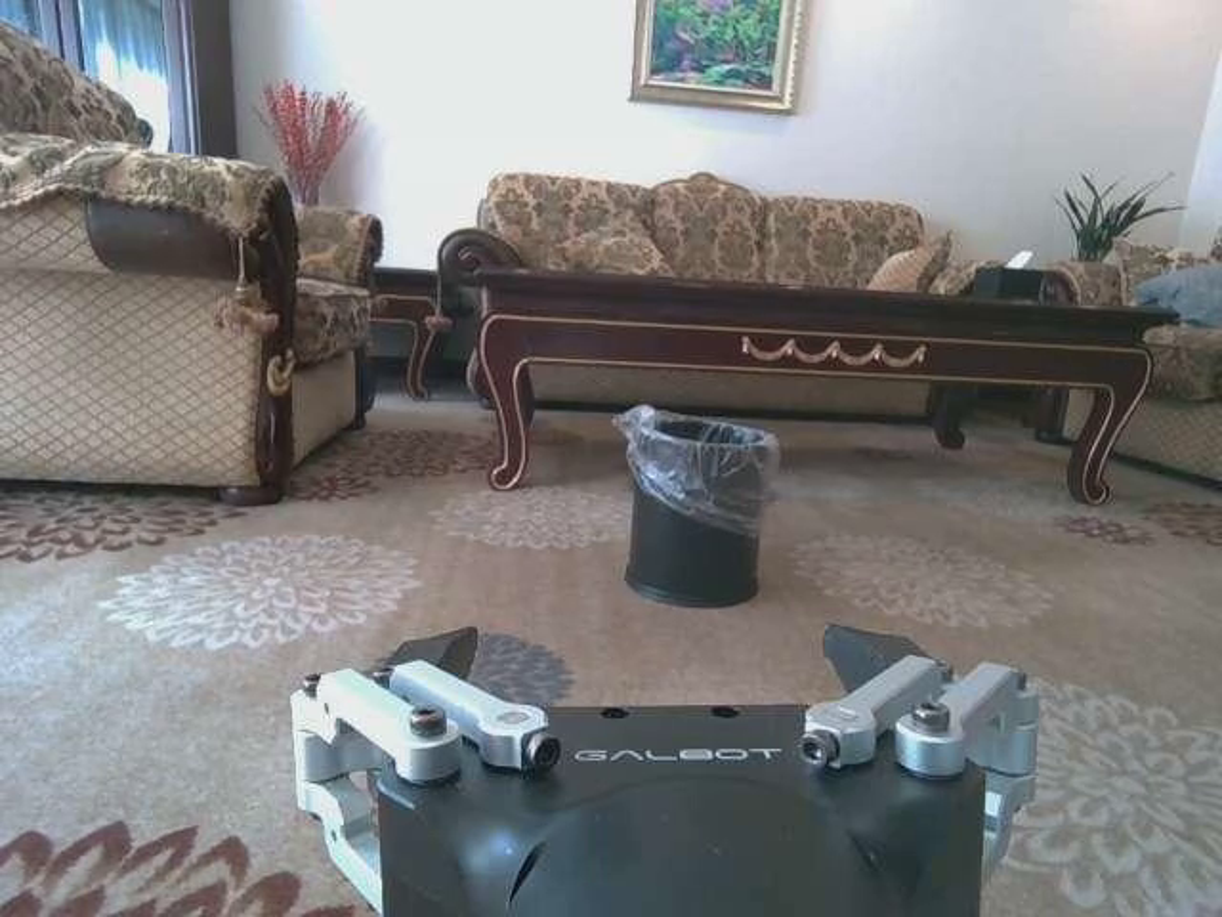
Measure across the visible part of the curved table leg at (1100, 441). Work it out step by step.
True size ≈ 37.1 cm
Edges: (1081, 502), (1127, 362)
Size in pixels = √((1127 − 1081)² + (502 − 362)²) = 147 px
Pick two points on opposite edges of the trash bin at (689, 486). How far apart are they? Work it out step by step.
True size ≈ 32.2 cm
Edges: (669, 603), (701, 418)
Size in pixels = √((701 − 669)² + (603 − 418)²) = 188 px
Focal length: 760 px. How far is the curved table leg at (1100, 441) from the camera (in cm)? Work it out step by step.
Distance = focal length × true size / size in pixels = 760 × 37.1 / 147 = 191.8 cm
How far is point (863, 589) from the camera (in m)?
1.307
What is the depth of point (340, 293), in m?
1.856
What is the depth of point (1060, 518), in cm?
180.9
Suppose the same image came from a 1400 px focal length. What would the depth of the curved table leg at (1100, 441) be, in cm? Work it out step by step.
Distance = focal length × true size / size in pixels = 1400 × 37.1 / 147 = 353.3 cm
